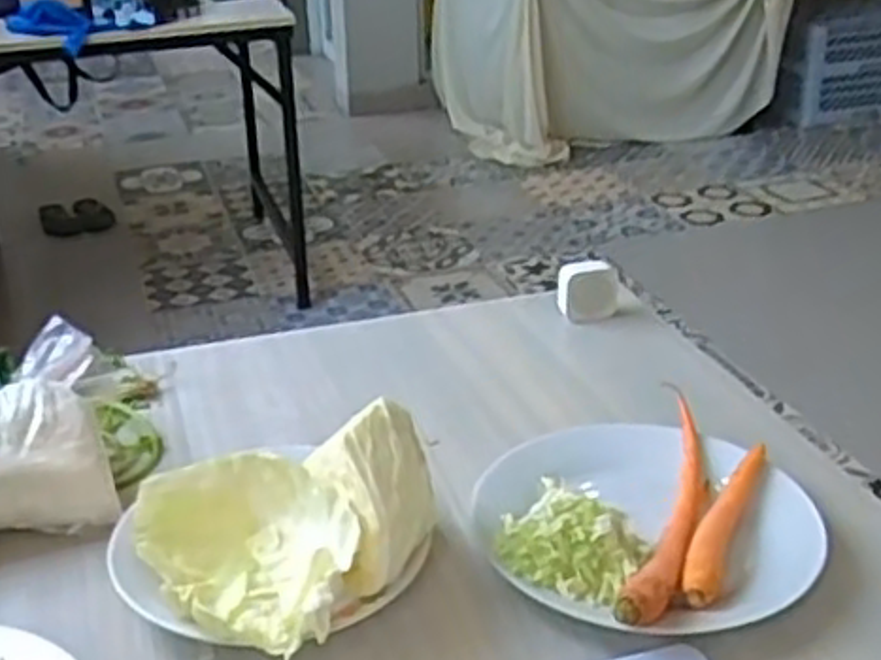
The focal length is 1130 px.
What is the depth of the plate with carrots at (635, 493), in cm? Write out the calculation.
Endpoints: (470, 515), (824, 517)
Physical size ≈ 23.7 cm
Size in pixels = √((824 − 470)² + (517 − 515)²) = 354 px
Distance from the camera = focal length × physical size / size in pixels = 1130 × 23.7 / 354 = 75.7 cm
